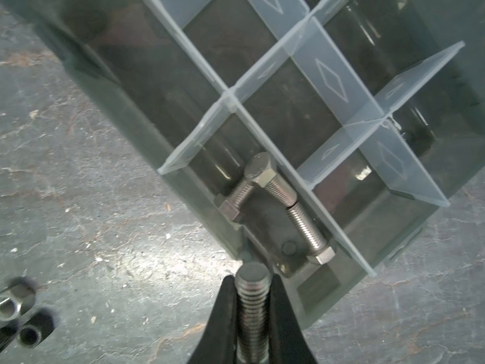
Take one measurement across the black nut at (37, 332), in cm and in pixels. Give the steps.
Actual span ≈ 2.0 cm
Edge pixels: (27, 321), (43, 339)
Span in pixels = √((43 - 27)² + (339 - 321)²) = 24 px
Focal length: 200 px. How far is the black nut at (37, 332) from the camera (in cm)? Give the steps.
Depth = focal length × actual span / span in pixels = 200 × 2.0 / 24 = 16.7 cm
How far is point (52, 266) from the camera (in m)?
0.18
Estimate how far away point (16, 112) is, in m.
0.17
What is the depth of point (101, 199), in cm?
17.7
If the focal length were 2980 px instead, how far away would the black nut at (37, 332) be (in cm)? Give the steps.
Depth = focal length × actual span / span in pixels = 2980 × 2.0 / 24 = 248.3 cm
